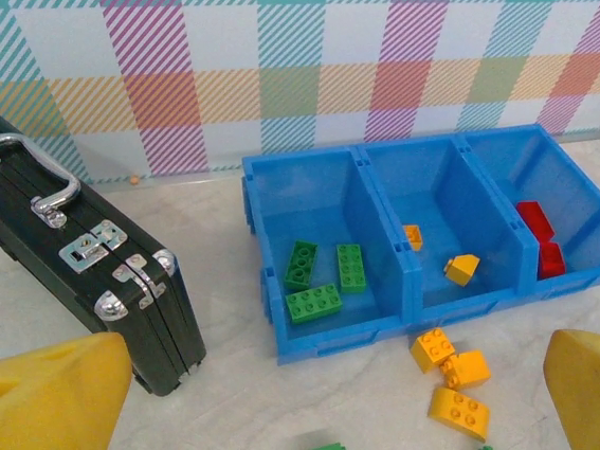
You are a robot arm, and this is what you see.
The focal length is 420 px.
Cutting the print down the middle and keeping only the left piece, would you still have most of the yellow lego at <455, 410>?
no
Would nudging the yellow lego at <455, 410> a little to the right in the camera's view make the gap between the yellow lego at <455, 410> and the gripper larger or smaller?
larger
